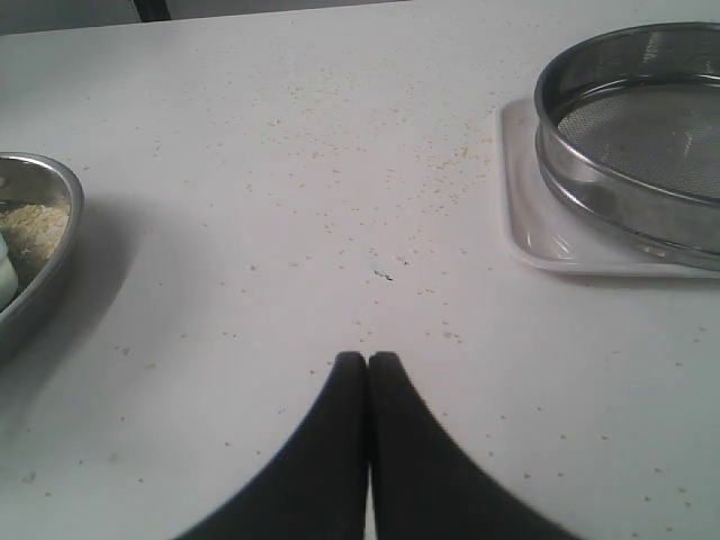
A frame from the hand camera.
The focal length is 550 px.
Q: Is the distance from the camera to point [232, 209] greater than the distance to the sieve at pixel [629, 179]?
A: yes
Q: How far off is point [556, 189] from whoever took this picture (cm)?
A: I'd estimate 34.8 cm.
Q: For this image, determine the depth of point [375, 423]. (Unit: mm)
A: Maybe 88 mm.
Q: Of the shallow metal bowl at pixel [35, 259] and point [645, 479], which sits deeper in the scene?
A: The shallow metal bowl at pixel [35, 259] is further.
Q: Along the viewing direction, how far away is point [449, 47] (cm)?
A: 55.0 cm.
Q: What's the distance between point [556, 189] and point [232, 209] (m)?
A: About 0.219 m.
